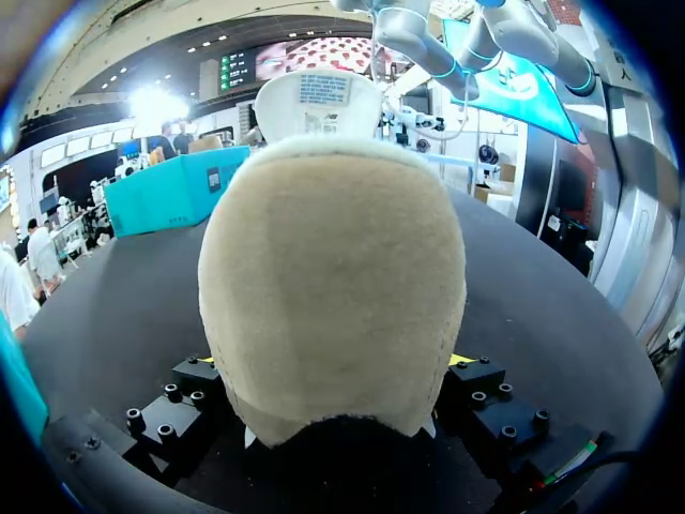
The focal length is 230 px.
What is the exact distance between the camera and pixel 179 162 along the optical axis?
30.2 cm

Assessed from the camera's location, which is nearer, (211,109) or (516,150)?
(516,150)

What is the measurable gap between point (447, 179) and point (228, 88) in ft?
17.84

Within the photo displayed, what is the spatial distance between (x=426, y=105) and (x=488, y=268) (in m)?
5.58

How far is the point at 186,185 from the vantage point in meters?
0.33

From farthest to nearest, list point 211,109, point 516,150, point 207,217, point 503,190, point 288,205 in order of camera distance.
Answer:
point 211,109 > point 516,150 > point 503,190 > point 207,217 > point 288,205

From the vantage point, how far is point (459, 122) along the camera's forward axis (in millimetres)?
3263

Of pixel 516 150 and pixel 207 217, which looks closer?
pixel 207 217

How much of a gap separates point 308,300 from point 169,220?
0.47 metres

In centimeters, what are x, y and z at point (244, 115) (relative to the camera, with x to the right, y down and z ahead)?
(-226.3, -349.1, 418.8)

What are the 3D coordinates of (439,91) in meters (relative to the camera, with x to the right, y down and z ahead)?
(2.178, -3.754, 3.564)

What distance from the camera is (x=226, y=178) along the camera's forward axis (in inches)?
18.95

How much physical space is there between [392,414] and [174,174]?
1.507 feet

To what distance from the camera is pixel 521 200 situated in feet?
4.46

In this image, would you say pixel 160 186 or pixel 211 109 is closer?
pixel 160 186

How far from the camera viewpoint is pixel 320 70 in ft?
0.34

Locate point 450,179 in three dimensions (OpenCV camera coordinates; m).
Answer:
(2.112, -1.598, 3.785)

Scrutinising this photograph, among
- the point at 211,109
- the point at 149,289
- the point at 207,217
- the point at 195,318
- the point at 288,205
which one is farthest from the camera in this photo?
the point at 211,109

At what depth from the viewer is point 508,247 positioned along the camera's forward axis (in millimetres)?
267

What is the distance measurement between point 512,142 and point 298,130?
3.54 metres

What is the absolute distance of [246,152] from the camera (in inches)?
23.19

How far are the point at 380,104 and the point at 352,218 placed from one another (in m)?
0.11

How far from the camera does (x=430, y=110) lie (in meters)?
4.02
